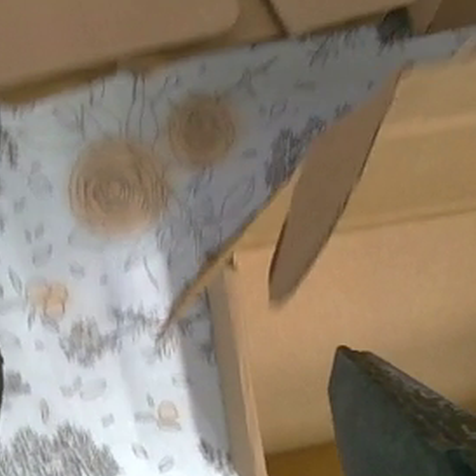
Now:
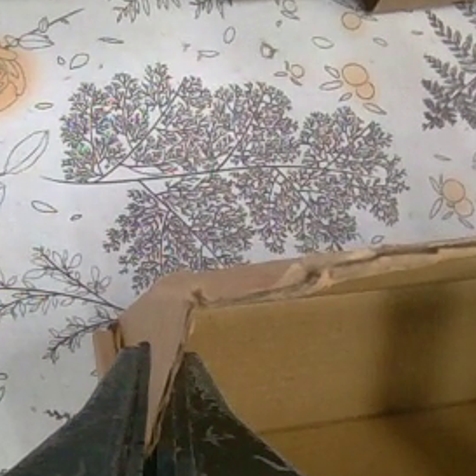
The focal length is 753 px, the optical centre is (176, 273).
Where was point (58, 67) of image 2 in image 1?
[261, 115]
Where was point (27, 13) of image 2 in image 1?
[232, 65]
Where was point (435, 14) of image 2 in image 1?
out of view
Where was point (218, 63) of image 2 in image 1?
hidden
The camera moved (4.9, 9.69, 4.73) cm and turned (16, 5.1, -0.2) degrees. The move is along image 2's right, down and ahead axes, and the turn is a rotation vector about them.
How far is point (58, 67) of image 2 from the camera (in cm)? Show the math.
Match in image 1: (261, 115)
Lens distortion: small
With the camera's turn undone = (261, 115) rotated by (-16, -5.1, 0.2) degrees = (192, 328)
Parallax in y = 328 - 67 = 261 px
Pixels from centre = 328 - 273 = 55 px
Depth = (focal length * move down - pixels from centre * move ahead) / parallax = (753 * 9.69 - 55 * 4.73) / 261 = (7296.57 - 260.15) / 261 = 7036.42 / 261 = 27.0 cm
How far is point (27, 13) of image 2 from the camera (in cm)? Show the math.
Match in image 1: (232, 65)
Lens distortion: small
With the camera's turn undone = (232, 65) rotated by (-16, -5.1, 0.2) degrees = (164, 281)
Parallax in y = 281 - 13 = 268 px
Pixels from centre = 281 - 273 = 8 px
Depth = (focal length * move down - pixels from centre * move ahead) / parallax = (753 * 9.69 - 8 * 4.73) / 268 = (7296.57 - 37.84) / 268 = 7258.73 / 268 = 27.1 cm
